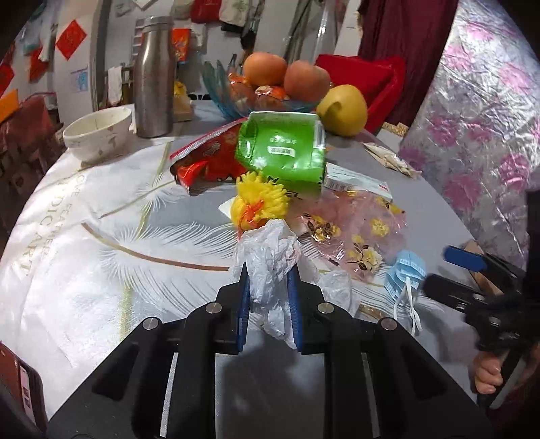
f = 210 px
camera-to-pink floral wrapper at pixel (351, 233) distance (mm) = 161
range the pink floral wrapper at pixel (351, 233) to the red snack bag at pixel (206, 159) (mm) = 163
the red snack bag at pixel (206, 159) depth (mm) = 211
estimated depth of point (439, 208) (mm) = 318
the yellow pomelo at pixel (343, 110) camera range (mm) = 390
the green packet at pixel (284, 145) z distance from camera (mm) = 172
the steel bottle at pixel (154, 81) z distance from camera (mm) = 232
camera range to point (127, 183) (mm) = 198
